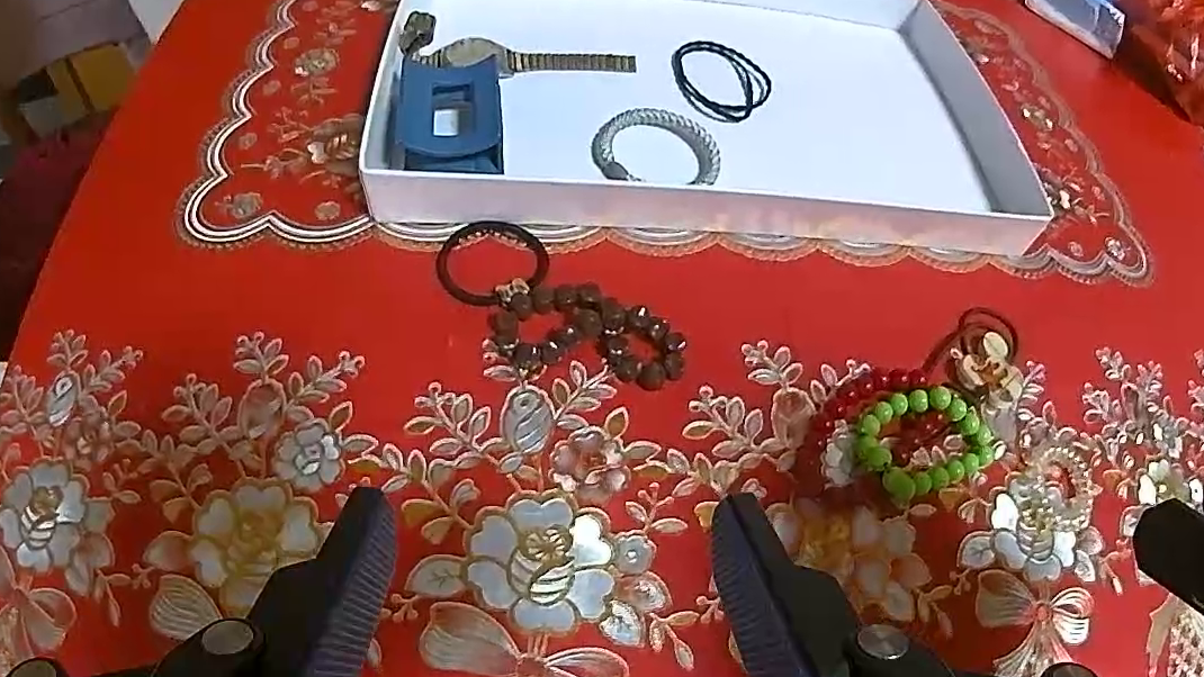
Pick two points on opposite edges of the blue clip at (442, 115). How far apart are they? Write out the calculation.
Actual size ≈ 4.9 cm
Edges: (392, 115), (501, 115)
Size in pixels = 501 − 392 = 109 px
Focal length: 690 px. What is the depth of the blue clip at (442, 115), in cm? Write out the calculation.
Depth = focal length × actual size / size in pixels = 690 × 4.9 / 109 = 31.0 cm
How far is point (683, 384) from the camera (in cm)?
26.6
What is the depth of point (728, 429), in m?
0.256
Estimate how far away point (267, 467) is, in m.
0.242
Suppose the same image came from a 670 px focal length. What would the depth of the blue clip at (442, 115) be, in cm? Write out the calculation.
Depth = focal length × actual size / size in pixels = 670 × 4.9 / 109 = 30.1 cm
